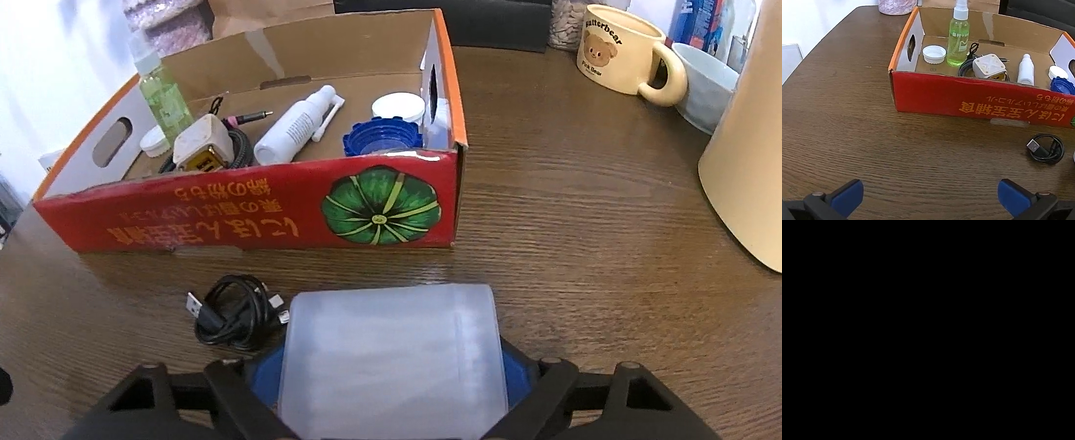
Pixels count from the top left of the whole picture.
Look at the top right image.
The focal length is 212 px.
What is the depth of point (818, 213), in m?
0.072
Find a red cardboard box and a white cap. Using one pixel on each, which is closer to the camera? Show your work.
Red cardboard box: pixel (989, 100), depth ≈ 25.2 cm
White cap: pixel (934, 53), depth ≈ 35.4 cm
Comparison: 25.2 < 35.4
Answer: red cardboard box
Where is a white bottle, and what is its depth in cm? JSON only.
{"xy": [1026, 70], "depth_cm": 32.2}
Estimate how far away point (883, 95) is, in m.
0.311
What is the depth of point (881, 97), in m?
0.308
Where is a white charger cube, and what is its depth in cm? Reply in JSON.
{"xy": [989, 66], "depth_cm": 30.5}
